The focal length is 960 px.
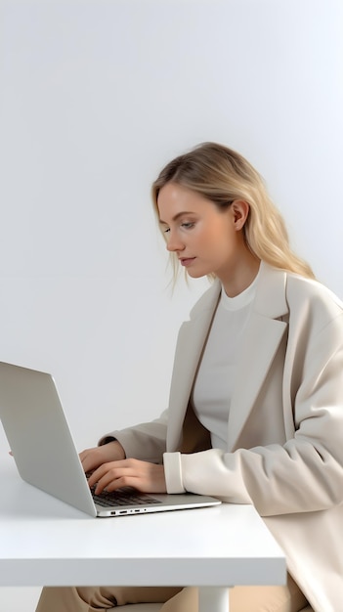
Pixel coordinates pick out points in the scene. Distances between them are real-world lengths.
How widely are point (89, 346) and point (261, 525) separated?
2.49 m

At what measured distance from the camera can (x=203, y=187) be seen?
2.07 m

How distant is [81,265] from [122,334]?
323mm

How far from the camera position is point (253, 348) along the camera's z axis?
1.91 metres

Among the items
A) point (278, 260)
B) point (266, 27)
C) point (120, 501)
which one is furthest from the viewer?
point (266, 27)

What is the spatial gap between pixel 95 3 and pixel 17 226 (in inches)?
37.1

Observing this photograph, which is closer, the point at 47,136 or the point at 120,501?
the point at 120,501

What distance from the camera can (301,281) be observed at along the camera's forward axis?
194 cm

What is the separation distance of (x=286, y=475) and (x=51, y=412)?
0.45 metres

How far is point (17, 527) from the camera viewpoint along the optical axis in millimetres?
1380

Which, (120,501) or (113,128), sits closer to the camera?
(120,501)

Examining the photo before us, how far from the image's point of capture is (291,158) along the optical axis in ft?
12.5

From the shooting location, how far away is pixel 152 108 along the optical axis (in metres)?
3.82

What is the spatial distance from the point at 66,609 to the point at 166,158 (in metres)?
2.28

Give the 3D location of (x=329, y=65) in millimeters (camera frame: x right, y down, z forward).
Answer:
(629, -957, 3805)

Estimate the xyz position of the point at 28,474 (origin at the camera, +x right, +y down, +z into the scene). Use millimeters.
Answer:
(-270, 319, 1811)

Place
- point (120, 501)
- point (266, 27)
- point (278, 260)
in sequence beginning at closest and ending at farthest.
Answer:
point (120, 501)
point (278, 260)
point (266, 27)

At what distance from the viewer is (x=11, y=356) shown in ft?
12.6

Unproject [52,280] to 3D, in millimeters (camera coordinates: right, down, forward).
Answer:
(-475, -103, 3818)

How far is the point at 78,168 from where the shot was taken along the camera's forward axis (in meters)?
3.82

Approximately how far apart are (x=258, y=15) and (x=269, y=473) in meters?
2.58

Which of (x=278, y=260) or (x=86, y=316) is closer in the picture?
(x=278, y=260)

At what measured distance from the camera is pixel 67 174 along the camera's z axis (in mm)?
3824
